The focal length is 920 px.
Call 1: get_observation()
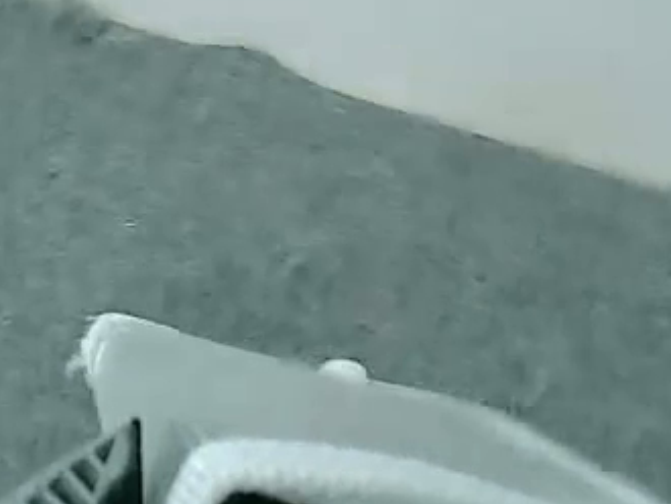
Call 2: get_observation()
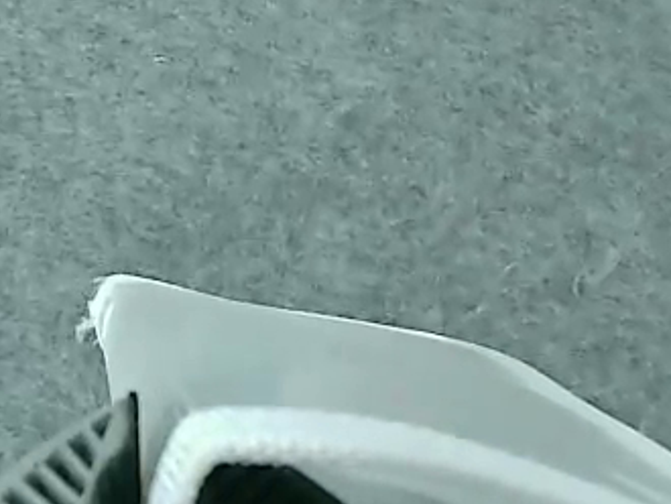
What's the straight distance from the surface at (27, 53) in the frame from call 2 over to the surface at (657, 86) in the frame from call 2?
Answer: 23.4 cm
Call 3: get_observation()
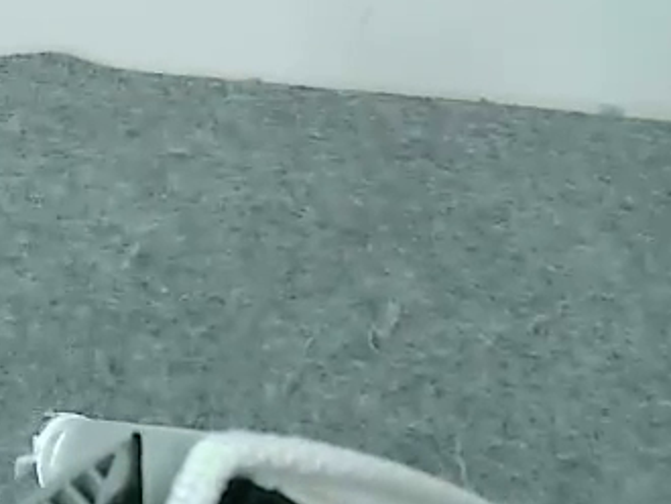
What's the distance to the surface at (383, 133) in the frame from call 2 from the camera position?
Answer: 33.5 cm
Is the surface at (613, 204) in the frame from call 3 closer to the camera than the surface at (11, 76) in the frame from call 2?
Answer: Nope
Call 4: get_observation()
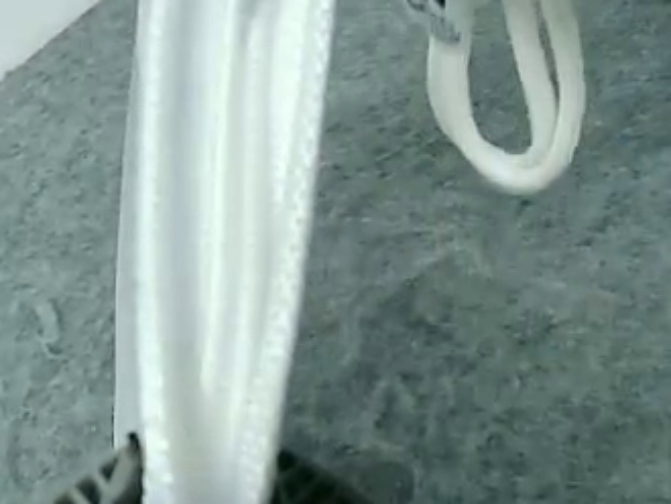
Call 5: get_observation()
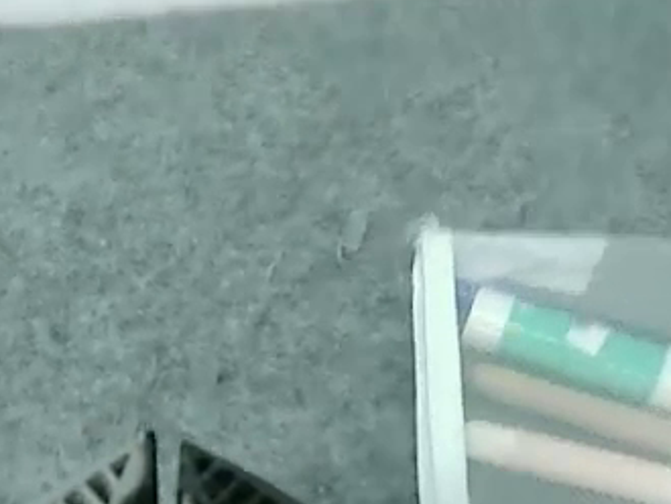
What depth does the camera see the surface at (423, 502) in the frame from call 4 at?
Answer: 23.6 cm
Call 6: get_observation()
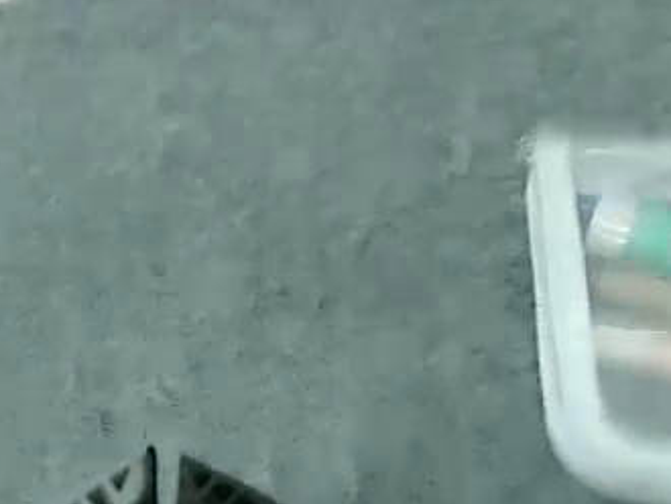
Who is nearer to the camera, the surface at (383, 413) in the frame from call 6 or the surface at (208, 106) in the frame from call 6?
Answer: The surface at (383, 413) in the frame from call 6
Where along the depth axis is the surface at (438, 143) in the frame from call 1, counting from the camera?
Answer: 42.8 cm
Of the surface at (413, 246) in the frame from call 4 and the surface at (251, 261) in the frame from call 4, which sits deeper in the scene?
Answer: The surface at (413, 246) in the frame from call 4
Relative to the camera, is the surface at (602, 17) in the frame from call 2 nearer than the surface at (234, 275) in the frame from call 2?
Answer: Nope
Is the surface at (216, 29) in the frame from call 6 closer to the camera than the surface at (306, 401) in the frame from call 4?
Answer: Nope
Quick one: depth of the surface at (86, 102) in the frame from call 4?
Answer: 34.0 cm
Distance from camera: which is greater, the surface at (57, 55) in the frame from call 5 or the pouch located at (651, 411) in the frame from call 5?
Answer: The surface at (57, 55) in the frame from call 5
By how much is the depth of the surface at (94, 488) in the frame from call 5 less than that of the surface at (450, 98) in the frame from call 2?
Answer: 23.2 cm
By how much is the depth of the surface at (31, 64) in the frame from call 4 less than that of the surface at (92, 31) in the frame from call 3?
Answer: 6.8 cm
